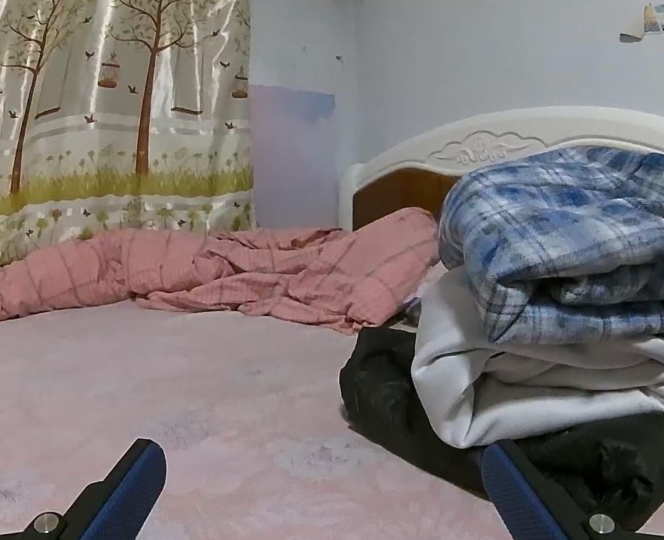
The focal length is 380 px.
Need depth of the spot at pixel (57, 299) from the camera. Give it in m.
roughly 0.801 m
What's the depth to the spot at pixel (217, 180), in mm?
roughly 1312 mm
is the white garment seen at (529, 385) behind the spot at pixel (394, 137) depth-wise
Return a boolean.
false
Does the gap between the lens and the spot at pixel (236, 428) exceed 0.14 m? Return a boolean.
true
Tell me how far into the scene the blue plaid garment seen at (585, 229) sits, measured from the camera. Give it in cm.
roughly 15.6 cm
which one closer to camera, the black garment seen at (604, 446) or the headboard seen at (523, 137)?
the black garment
